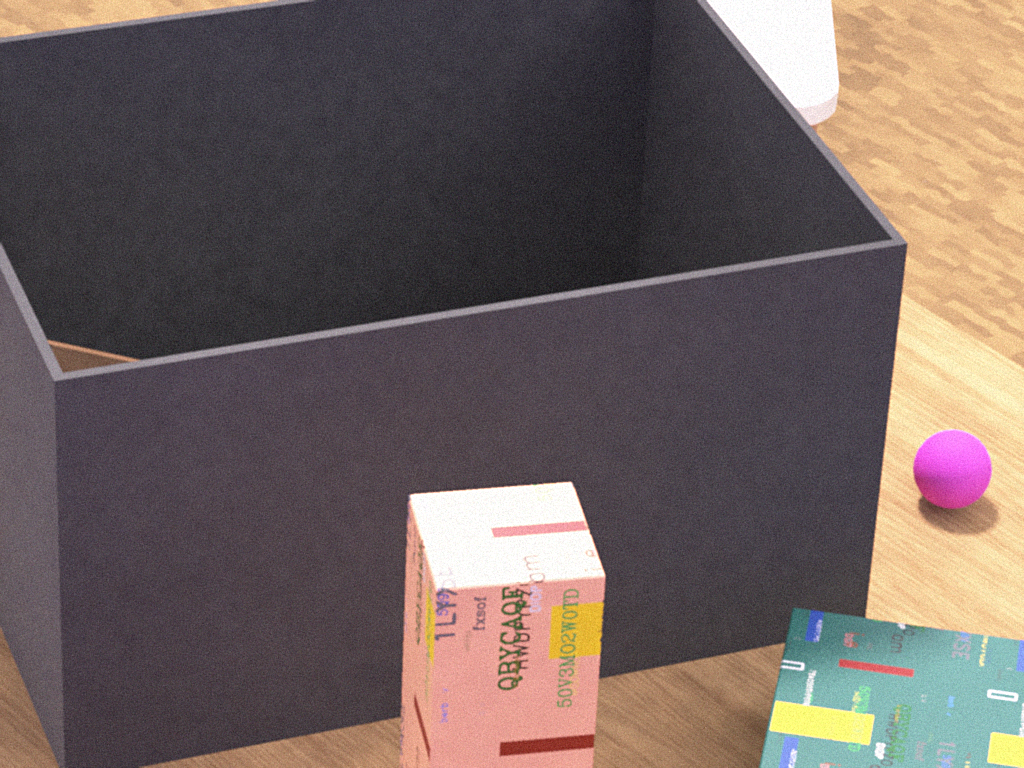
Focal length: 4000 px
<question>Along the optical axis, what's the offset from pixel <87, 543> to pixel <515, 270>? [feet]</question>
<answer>1.2ft</answer>
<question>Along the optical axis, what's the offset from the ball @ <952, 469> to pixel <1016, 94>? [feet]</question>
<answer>7.2ft</answer>
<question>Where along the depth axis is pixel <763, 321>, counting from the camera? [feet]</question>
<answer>6.0ft</answer>
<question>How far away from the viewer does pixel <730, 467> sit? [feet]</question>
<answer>6.1ft</answer>
